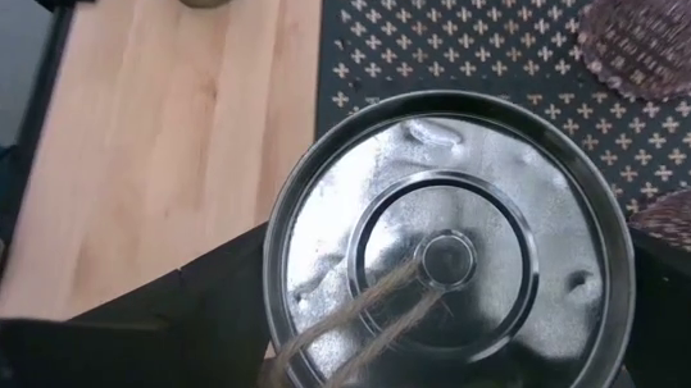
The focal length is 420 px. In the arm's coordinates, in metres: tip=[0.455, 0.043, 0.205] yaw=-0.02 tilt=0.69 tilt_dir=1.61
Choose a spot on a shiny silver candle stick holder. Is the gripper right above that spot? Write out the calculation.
Shiny silver candle stick holder: at (446, 250)
Spot straight below the gripper: (436, 233)
Gap right in the picture ≈ 0.001 m
Gap up in the picture ≈ -0.007 m
Picture right, in the arm's axes = (cos(yaw), sin(yaw)) = (cos(-0.02), sin(-0.02)) = (1.000, -0.020)
Picture up, in the arm's axes = (-sin(yaw), cos(yaw)) = (0.020, 1.000)
Move = gap right · picture right + gap up · picture up = 0.001 · (1.000, -0.020) + (-0.007) · (0.020, 1.000) = (0.001, -0.007) m
Target = tip + move = (0.455, 0.043) + (0.001, -0.007) = (0.456, 0.036) m
Distance to move = √(0.001² + (-0.007)²) = 0.007 m
Lined up (within 0.02 m)? 0.007 < 0.02, so yes
